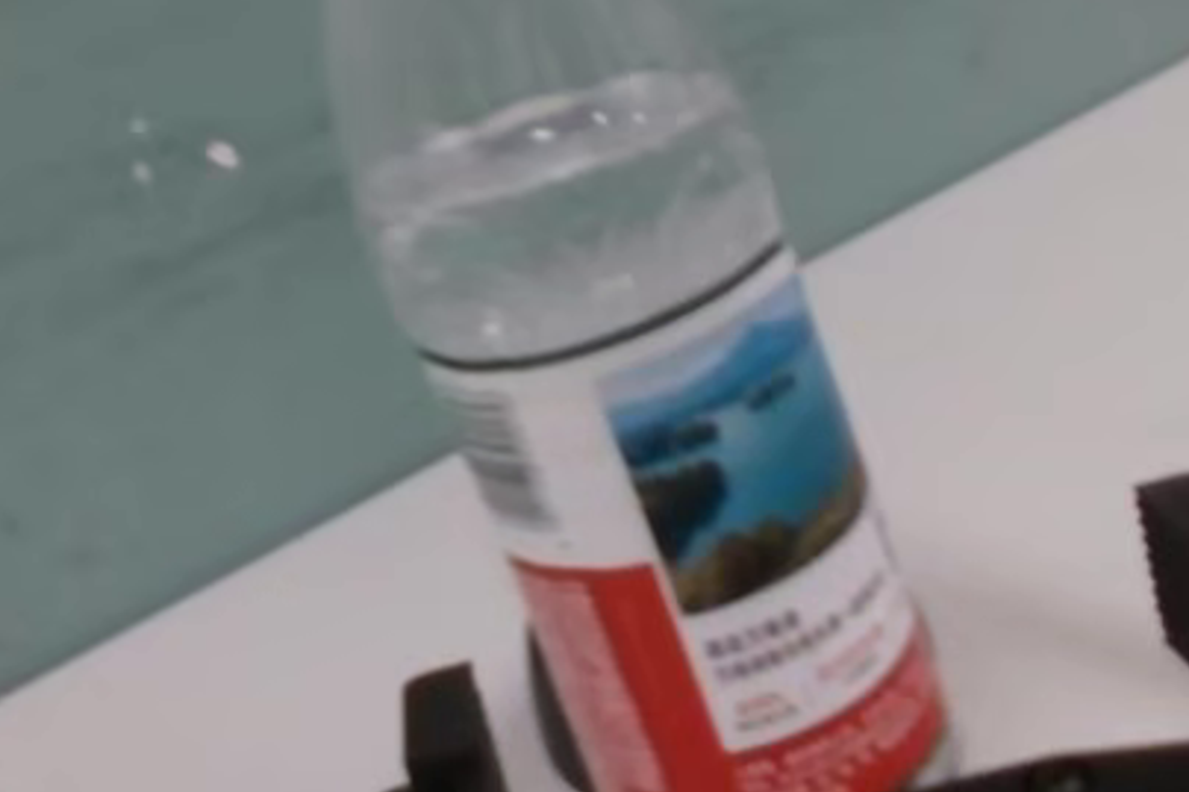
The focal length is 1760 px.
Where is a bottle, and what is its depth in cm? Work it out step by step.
Position in the image: (560, 184)
Edge pixels: (395, 310), (765, 174)
Apparent span = sqrt((765 - 395)^2 + (310 - 174)^2) = 394 px
Actual span: about 6.1 cm
Distance from the camera = focal length * actual span / apparent span = 1760 * 6.1 / 394 = 27.2 cm
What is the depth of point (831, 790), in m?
0.278
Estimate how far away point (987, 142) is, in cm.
68.3
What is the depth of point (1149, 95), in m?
0.698
